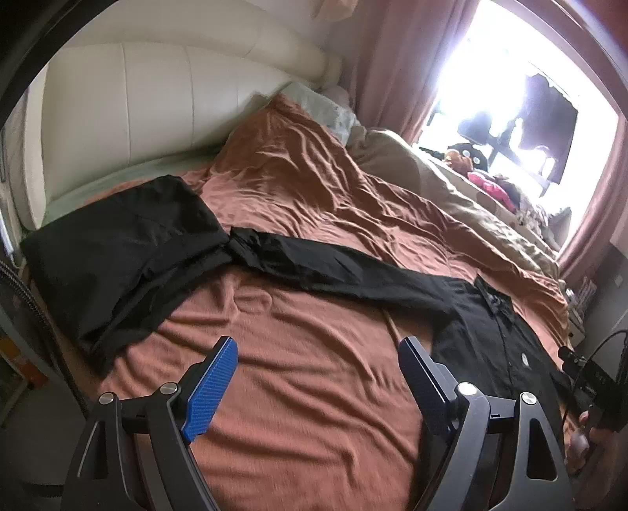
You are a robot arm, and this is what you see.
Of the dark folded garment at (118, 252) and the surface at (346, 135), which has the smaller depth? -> the dark folded garment at (118, 252)
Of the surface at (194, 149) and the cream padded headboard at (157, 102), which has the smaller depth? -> the cream padded headboard at (157, 102)
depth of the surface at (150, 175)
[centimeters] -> Close to 50.7 centimeters.
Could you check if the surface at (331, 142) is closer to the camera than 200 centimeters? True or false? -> True
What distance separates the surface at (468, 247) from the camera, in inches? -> 30.1 inches or so.
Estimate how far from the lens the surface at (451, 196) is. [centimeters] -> About 100.3 centimeters from the camera.
